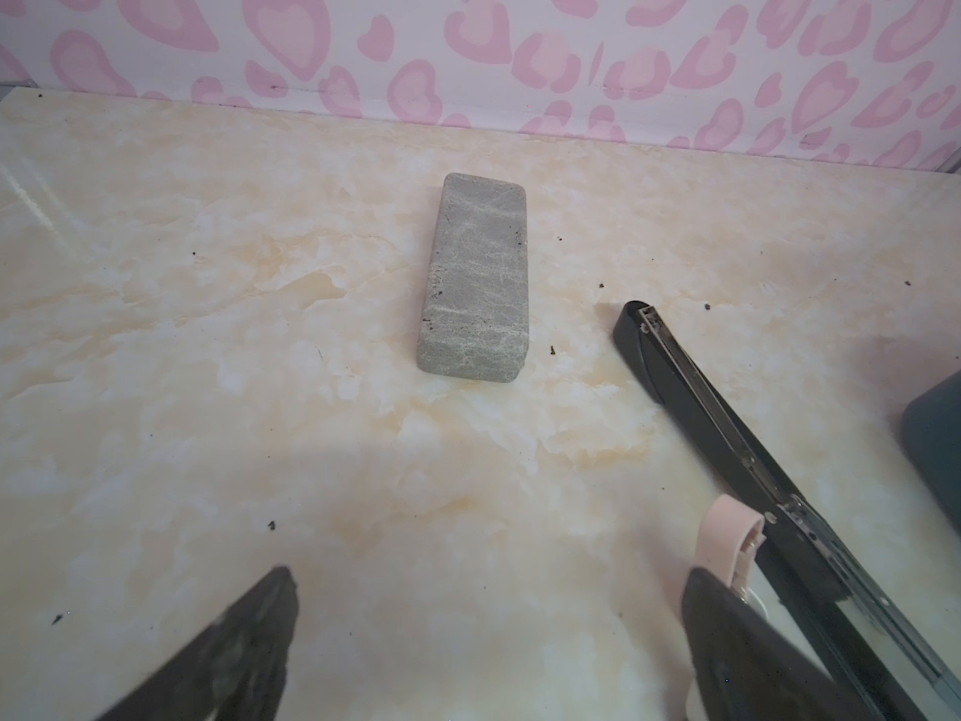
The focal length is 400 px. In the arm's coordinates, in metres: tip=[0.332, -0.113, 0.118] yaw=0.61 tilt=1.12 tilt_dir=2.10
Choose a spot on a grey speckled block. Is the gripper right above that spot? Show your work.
Grey speckled block: at (474, 319)
Where the gripper would land: (441, 638)
Gap right in the image ≈ 0.008 m
Gap up in the image ≈ 0.147 m
Image right, in the arm's axes = (cos(yaw), sin(yaw)) = (cos(0.61), sin(0.61)) = (0.820, 0.573)
Image up, in the arm's axes = (-sin(yaw), cos(yaw)) = (-0.573, 0.820)
Move = gap right * image right + gap up * image up = 0.008 * (0.820, 0.573) + 0.147 * (-0.573, 0.820) = (-0.078, 0.125) m
Target = tip + move = (0.332, -0.113) + (-0.078, 0.125) = (0.254, 0.012) m
Length of the move = sqrt((-0.078)^2 + 0.125^2) = 0.147 m
Lined up (within 0.02 m)? 0.147 >= 0.02, so no
